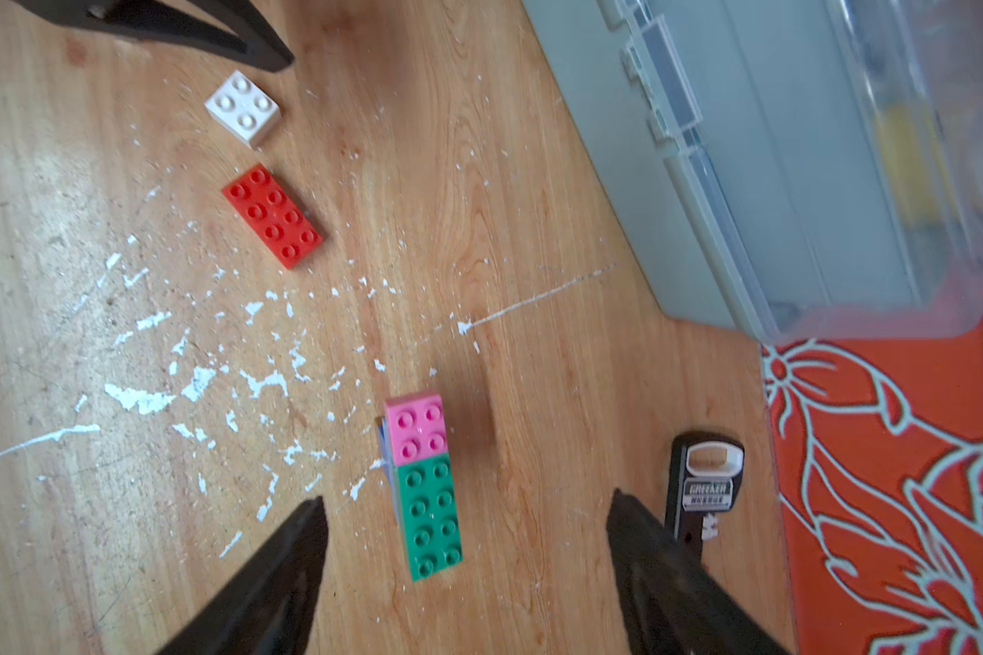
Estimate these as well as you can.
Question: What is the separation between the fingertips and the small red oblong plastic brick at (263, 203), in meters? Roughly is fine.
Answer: 0.25 m

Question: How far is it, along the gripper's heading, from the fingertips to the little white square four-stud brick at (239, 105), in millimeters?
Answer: 229 mm

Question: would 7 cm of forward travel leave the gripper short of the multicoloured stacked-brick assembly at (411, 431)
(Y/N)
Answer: Y

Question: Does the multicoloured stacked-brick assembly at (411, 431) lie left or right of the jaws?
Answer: left

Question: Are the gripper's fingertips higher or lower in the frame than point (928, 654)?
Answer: higher

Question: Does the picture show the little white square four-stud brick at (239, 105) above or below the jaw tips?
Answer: above

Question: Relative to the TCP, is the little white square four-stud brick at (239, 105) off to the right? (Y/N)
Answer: N

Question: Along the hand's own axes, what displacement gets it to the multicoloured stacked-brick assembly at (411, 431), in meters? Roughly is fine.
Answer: 0.03 m left, then 0.08 m down, then 0.11 m forward

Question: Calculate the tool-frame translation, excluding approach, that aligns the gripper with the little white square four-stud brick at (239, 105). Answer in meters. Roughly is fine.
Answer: 0.16 m left, then 0.07 m up

